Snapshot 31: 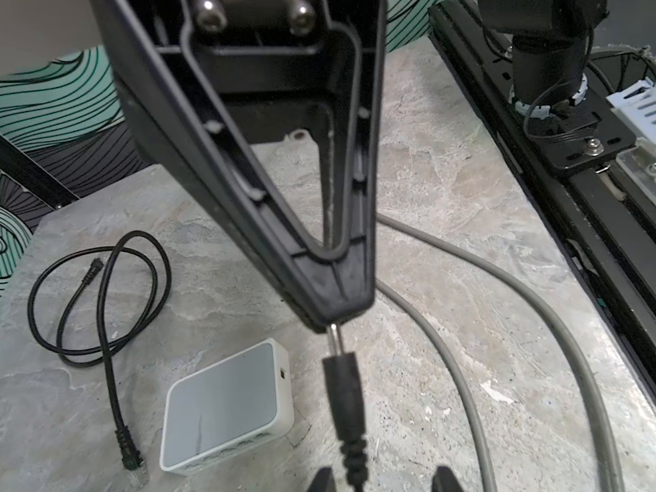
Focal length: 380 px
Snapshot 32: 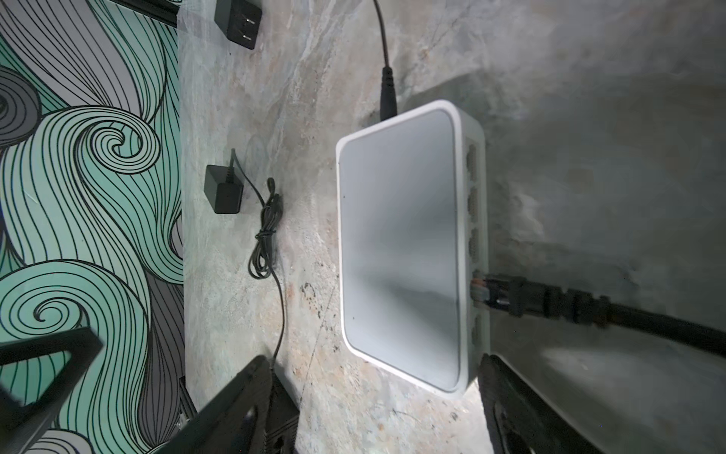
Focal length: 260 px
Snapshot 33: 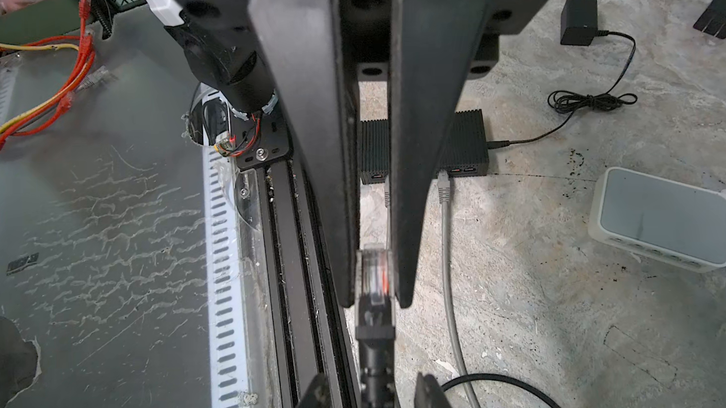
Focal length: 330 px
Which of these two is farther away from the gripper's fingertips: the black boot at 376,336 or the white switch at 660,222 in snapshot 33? white switch
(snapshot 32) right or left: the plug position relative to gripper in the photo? right
